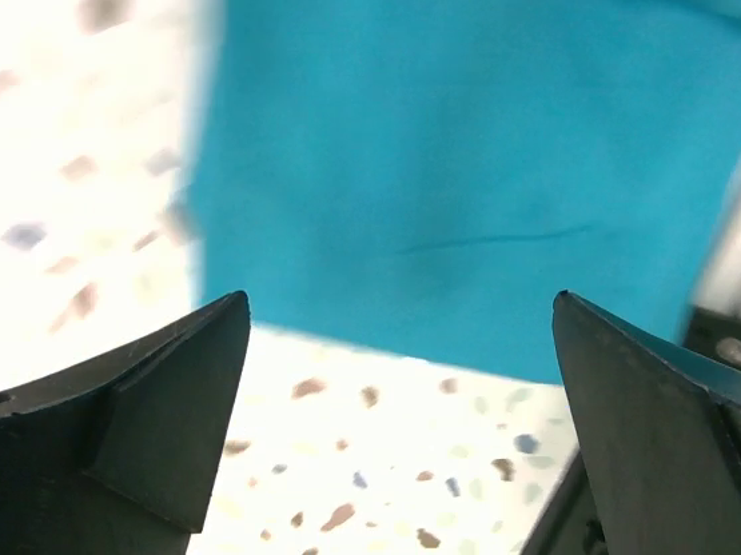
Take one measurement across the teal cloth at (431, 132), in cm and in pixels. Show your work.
True size ≈ 23.2 cm
Opposite edges: (213, 86), (722, 195)
Size in pixels = √((722 - 213)² + (195 - 86)²) = 521 px
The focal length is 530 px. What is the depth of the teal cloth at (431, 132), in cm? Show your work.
Depth = focal length · true size / size in pixels = 530 · 23.2 / 521 = 23.6 cm
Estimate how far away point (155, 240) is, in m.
0.266
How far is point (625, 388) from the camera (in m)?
0.101
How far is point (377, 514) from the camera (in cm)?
33.0
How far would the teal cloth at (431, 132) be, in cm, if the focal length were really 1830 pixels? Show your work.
Depth = focal length · true size / size in pixels = 1830 · 23.2 / 521 = 81.5 cm
